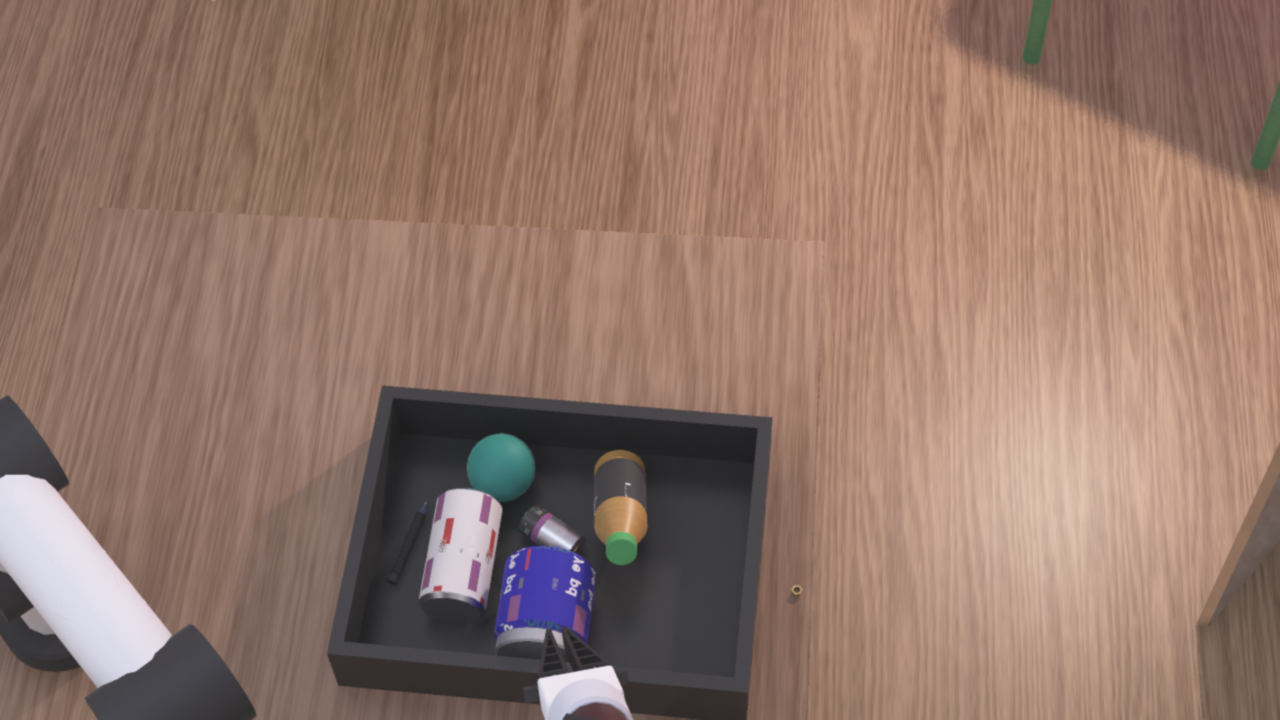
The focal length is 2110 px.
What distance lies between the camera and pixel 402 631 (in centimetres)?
209.2

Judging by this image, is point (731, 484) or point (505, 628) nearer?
point (505, 628)

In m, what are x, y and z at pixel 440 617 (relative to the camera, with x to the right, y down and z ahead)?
(-0.196, 0.254, 2.081)

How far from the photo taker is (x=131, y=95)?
3.25 meters

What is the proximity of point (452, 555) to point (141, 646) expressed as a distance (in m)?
0.43

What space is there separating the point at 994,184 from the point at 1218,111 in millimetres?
372

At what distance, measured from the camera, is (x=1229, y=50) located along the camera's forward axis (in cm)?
324.7

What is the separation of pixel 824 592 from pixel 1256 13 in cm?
122.0

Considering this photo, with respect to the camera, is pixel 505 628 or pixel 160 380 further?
pixel 160 380

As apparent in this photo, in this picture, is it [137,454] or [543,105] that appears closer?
[137,454]

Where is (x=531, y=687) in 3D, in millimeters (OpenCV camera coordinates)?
(-89, 268, 1732)

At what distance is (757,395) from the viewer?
2.23 meters

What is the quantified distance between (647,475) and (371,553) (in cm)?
29.4

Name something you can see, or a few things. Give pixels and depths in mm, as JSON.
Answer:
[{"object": "bottle", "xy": [620, 504], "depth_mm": 2057}, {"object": "jar", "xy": [543, 600], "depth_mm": 2007}]

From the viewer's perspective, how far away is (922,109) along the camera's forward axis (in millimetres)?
3200

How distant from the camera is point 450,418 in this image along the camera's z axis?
85.63 inches

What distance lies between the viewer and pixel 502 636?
201.0 cm

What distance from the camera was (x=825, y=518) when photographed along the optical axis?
2.83 meters
